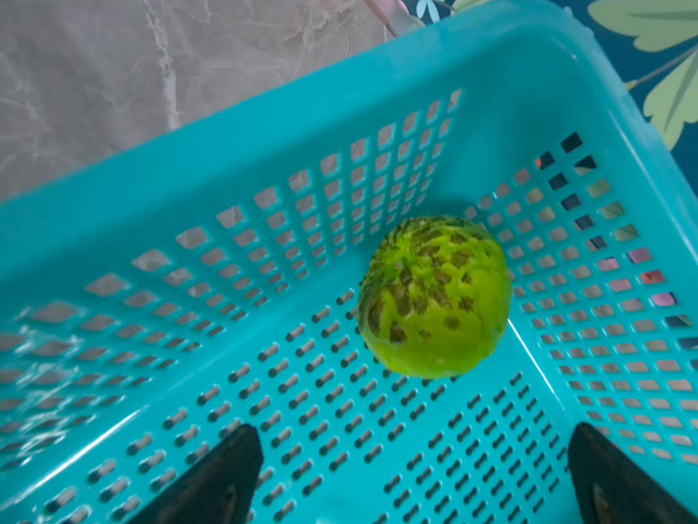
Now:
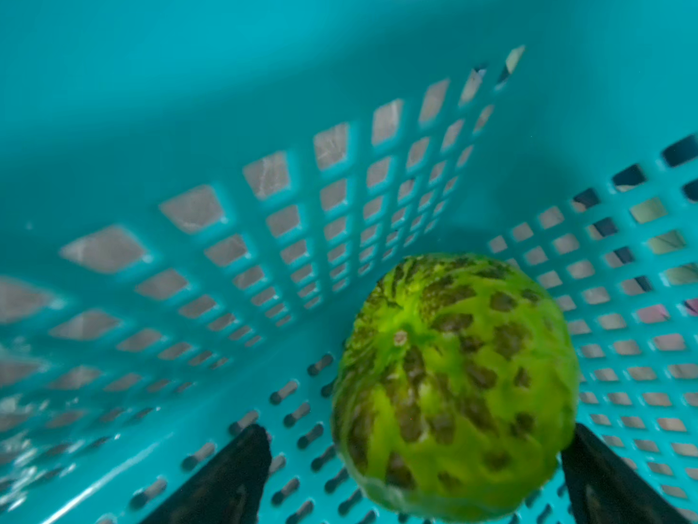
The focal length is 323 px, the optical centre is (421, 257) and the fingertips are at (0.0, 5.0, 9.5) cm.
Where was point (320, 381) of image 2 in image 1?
[344, 308]
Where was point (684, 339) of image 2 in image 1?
[589, 268]
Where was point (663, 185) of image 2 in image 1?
[563, 165]
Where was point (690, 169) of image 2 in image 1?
[576, 154]
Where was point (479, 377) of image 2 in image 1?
[442, 278]
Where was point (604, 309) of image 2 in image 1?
[541, 253]
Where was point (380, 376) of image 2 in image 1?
[386, 284]
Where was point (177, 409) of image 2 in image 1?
[256, 319]
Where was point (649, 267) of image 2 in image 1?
[563, 220]
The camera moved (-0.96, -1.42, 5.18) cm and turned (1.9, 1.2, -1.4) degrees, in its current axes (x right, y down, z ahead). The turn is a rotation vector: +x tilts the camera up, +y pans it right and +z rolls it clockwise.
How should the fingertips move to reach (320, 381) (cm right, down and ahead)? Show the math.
In image 1: (344, 308)
Lens distortion: small
Without the rotation = (344, 308) rotated by (-1.9, -1.2, 1.4) degrees = (335, 317)
Parallax in y = 317 - 381 = -64 px
Pixels from centre = 317 - 257 = 60 px
Depth = (focal length * move down - pixels from centre * move ahead) / parallax = (323 * (-1.42) - 60 * 5.18) / (-64) = (-458.66 - 310.8) / (-64) = -769.46 / (-64) = 12.0 cm
Right of the camera: about -3.8 cm
Down from the camera: about 4.3 cm
Offset = (right, down, depth) - fingertips = (-3.8, 4.3, 12.0) - (0.0, 5.0, 9.5) = (-3.8, -0.7, 2.5) cm
Would the fingertips close on that exact spot? no
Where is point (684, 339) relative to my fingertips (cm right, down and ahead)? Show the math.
In image 1: (589, 268)
Lens distortion: small
Without the rotation = (589, 268) rotated by (-1.9, -1.2, 1.4) degrees = (580, 283)
Parallax in x = 580 - 684 = -104 px
Pixels from centre = 580 - 421 = 159 px
Depth = (focal length * move right - pixels from centre * move ahead) / parallax = (323 * (-0.96) - 159 * 5.18) / (-104) = (-310.08 - 823.62) / (-104) = -1133.7 / (-104) = 10.9 cm
Right of the camera: about 8.9 cm
Down from the camera: about 2.6 cm
Offset = (right, down, depth) - fingertips = (8.9, 2.6, 10.9) - (0.0, 5.0, 9.5) = (8.9, -2.4, 1.4) cm
Would the fingertips close on that exact spot? no
